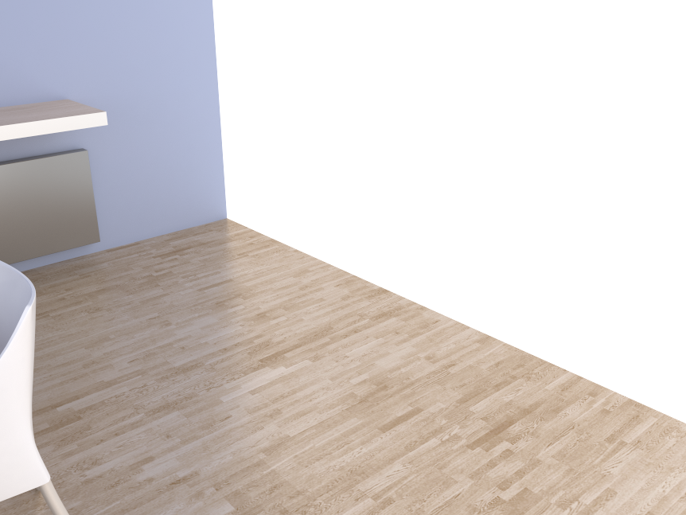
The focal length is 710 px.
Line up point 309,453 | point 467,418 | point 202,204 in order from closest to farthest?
point 309,453 → point 467,418 → point 202,204

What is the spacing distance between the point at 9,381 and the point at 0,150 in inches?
89.4

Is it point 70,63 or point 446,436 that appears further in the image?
point 70,63

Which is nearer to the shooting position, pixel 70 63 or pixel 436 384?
pixel 436 384

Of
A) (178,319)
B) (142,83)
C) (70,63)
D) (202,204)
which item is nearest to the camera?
(178,319)

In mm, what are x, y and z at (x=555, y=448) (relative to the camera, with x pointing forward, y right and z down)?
(2282, 681, 611)

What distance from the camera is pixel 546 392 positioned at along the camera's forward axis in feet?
8.46

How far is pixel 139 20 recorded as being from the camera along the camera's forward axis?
3646mm

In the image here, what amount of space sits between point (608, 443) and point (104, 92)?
2.88 meters

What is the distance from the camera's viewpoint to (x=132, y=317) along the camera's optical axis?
10.3ft

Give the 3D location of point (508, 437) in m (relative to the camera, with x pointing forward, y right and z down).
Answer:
(2.34, 0.54, 0.59)

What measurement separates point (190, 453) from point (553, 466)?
114cm

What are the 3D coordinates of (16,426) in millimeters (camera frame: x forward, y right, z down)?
(1505, -700, 362)

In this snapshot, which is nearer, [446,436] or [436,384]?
[446,436]

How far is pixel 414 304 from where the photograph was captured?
3.25 metres

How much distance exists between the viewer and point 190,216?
4.20 meters

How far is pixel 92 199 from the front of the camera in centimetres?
367

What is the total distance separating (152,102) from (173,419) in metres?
2.03

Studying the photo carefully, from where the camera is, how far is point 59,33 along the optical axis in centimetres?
340

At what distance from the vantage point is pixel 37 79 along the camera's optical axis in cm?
339

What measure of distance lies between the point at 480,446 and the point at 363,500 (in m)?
0.46

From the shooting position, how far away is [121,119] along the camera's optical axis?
3.73m

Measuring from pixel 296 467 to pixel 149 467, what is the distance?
46cm
